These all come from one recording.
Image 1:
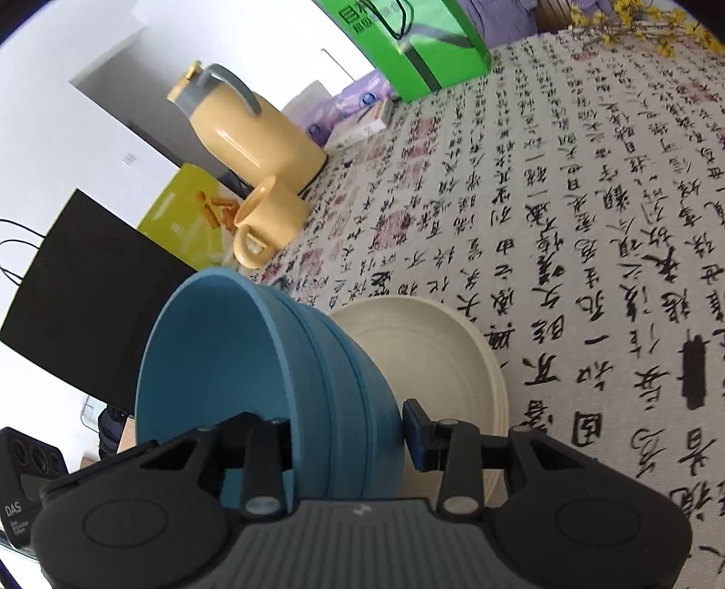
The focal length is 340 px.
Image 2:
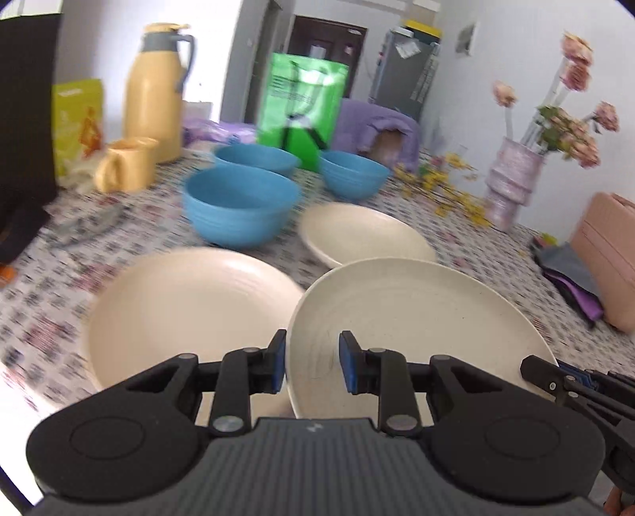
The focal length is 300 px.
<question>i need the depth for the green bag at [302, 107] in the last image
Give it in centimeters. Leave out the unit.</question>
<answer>61.7</answer>
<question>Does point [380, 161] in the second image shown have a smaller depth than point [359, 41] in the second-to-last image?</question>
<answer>no</answer>
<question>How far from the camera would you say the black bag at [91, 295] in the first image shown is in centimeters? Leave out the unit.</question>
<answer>36.5</answer>
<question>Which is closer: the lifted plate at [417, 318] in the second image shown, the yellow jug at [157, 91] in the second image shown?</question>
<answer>lifted plate</answer>
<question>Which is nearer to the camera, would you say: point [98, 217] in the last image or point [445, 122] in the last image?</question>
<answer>point [98, 217] in the last image</answer>
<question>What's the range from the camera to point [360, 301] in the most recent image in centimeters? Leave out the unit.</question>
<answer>20.4</answer>
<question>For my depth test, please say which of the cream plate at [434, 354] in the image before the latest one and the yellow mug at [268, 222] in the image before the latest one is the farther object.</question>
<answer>yellow mug</answer>
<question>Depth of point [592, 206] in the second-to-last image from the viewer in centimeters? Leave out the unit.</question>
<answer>20.3</answer>
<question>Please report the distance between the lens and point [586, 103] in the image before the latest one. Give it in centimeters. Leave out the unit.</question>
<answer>24.6</answer>
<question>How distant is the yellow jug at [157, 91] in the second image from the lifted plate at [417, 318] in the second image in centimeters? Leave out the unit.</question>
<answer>60.5</answer>
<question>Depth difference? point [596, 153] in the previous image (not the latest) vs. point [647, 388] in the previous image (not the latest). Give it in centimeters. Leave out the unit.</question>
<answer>8.3</answer>
